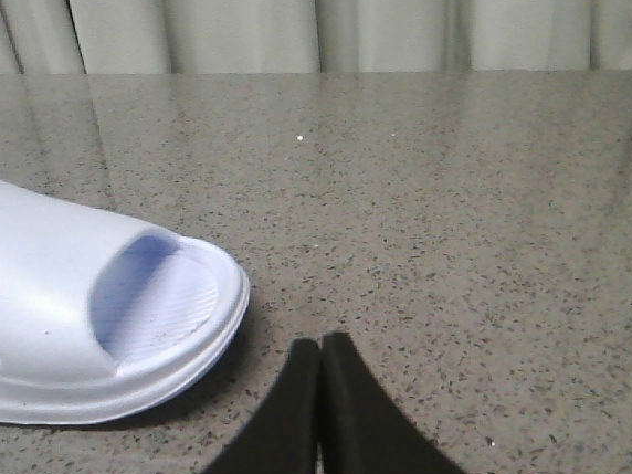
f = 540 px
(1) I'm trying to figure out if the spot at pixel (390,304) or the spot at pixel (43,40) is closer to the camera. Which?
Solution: the spot at pixel (390,304)
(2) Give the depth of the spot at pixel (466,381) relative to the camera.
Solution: 19.9 cm
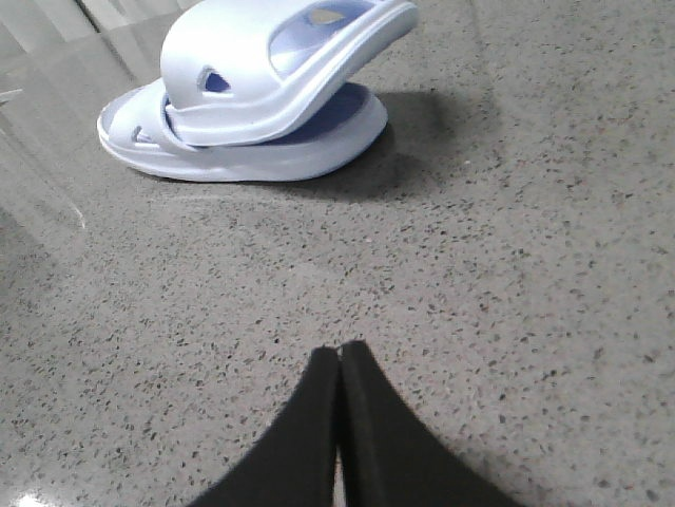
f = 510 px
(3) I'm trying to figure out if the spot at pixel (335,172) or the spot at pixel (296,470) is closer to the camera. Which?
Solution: the spot at pixel (296,470)
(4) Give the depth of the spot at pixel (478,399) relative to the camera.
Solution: 16.6 cm
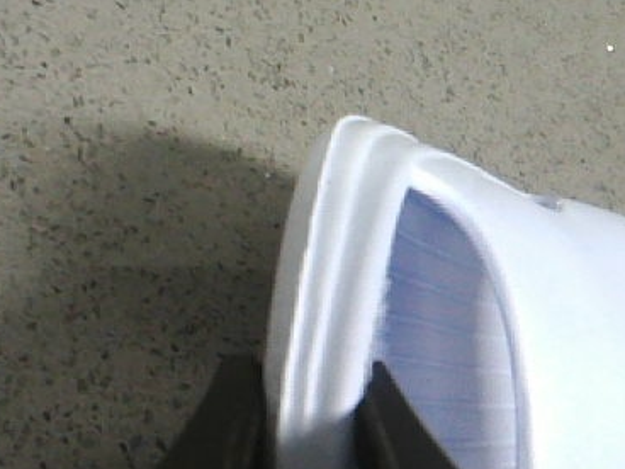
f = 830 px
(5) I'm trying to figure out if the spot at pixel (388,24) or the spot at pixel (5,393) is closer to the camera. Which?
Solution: the spot at pixel (5,393)
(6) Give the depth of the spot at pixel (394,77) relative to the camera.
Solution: 30.4 cm
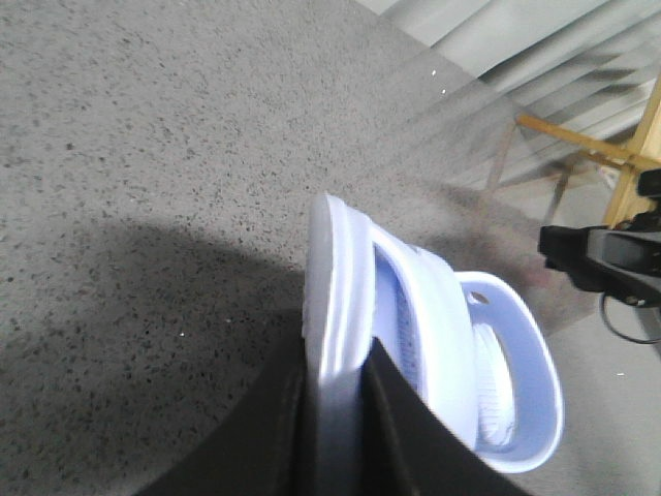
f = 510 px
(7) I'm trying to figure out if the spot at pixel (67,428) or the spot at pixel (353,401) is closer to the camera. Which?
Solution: the spot at pixel (353,401)
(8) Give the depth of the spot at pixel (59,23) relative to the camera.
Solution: 24.4 cm
